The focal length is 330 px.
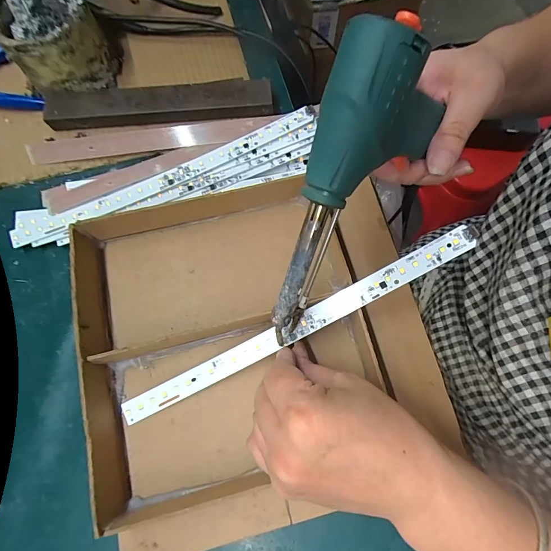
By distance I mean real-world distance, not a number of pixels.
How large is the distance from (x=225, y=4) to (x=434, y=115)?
0.283 m

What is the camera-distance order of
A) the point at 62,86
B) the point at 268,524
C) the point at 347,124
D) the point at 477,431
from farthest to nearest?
the point at 62,86
the point at 477,431
the point at 268,524
the point at 347,124

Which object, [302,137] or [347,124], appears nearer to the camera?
[347,124]

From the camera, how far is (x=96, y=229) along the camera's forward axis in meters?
0.282

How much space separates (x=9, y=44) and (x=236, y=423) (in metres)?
0.353

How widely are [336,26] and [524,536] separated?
114.1 centimetres

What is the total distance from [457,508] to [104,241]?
31.6 cm

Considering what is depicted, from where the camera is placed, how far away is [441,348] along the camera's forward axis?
31.5cm

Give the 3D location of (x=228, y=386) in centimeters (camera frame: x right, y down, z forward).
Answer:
(-3.6, 8.7, 25.4)

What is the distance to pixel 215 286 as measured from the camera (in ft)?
0.930

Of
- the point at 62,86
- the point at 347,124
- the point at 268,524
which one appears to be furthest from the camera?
the point at 62,86

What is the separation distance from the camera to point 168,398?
252 millimetres

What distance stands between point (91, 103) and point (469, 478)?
16.23 inches

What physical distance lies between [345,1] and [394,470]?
121.8cm

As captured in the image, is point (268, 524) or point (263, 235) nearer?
point (268, 524)

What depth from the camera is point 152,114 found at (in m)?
0.324

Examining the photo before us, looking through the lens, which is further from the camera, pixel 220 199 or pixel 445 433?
pixel 220 199

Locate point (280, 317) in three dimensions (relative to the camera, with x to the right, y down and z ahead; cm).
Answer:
(0.4, 2.8, 21.5)

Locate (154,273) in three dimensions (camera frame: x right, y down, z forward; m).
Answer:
(-0.102, 0.000, 0.290)

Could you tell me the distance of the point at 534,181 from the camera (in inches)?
8.47

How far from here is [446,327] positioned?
1.042 ft

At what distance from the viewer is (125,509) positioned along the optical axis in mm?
228

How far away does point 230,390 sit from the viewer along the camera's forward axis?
25.4cm
